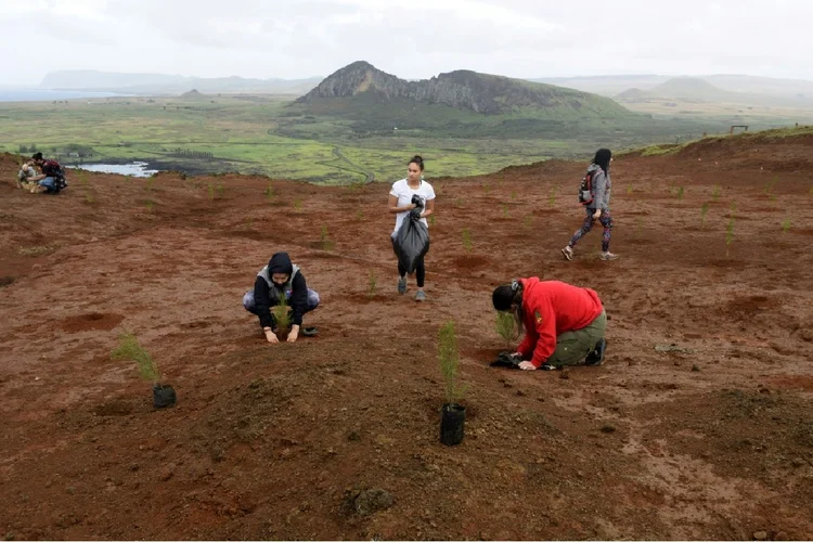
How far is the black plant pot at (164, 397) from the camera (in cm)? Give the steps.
Edges: (164, 383), (164, 408)
Actual span ≈ 20.9 cm
Span in the image = 408 − 383 = 25 px
Focal length ≈ 530 px
Distance = focal length × actual span / span in the image = 530 × 20.9 / 25 = 443.1 cm
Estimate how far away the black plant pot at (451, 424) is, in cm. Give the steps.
Edges: (453, 402), (451, 445)
Actual span ≈ 27.1 cm
Span in the image = √((453 − 451)² + (445 − 402)²) = 43 px
Distance = focal length × actual span / span in the image = 530 × 27.1 / 43 = 334.0 cm
